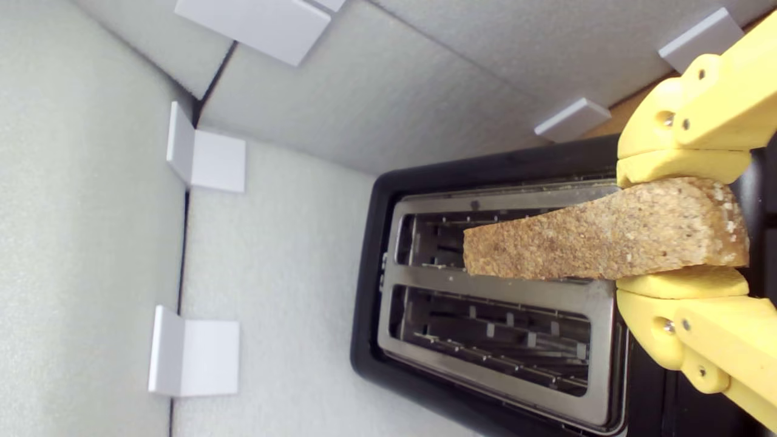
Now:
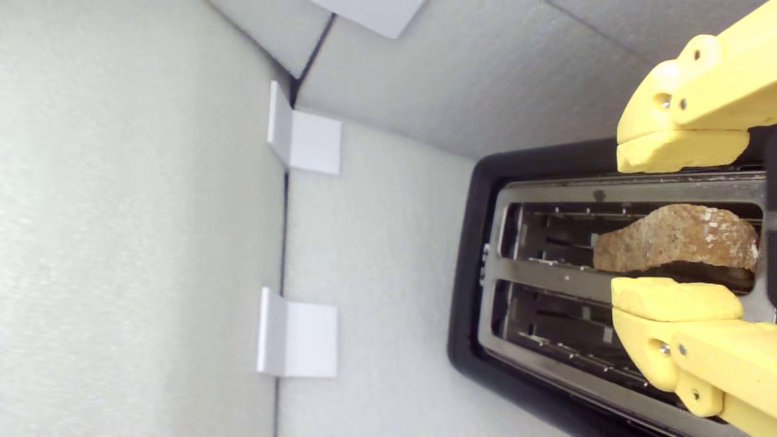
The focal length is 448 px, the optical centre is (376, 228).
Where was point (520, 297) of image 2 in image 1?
[415, 300]
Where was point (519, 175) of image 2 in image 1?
[413, 189]
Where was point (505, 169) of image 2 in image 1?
[401, 184]
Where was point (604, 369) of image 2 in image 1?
[484, 358]
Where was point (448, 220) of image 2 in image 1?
[354, 234]
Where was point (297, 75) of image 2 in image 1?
[200, 97]
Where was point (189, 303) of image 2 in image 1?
[75, 321]
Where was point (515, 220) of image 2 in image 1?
[409, 229]
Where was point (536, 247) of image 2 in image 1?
[429, 254]
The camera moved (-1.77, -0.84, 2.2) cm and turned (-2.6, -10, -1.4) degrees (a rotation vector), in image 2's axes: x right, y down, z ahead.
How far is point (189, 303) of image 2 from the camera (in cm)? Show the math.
Match in image 1: (75, 321)
Lens distortion: small
With the camera's turn undone = (75, 321) rotated by (2.6, 10, 1.4) degrees = (178, 287)
Disparity in y = 287 - 303 = -16 px
Pixels from centre = 287 - 228 = 59 px
Depth = (focal length * move down - pixels from centre * move ahead) / disparity = (448 * (-0.84) - 59 * 2.2) / (-16) = (-376.32 - 129.8) / (-16) = -506.12 / (-16) = 31.6 cm
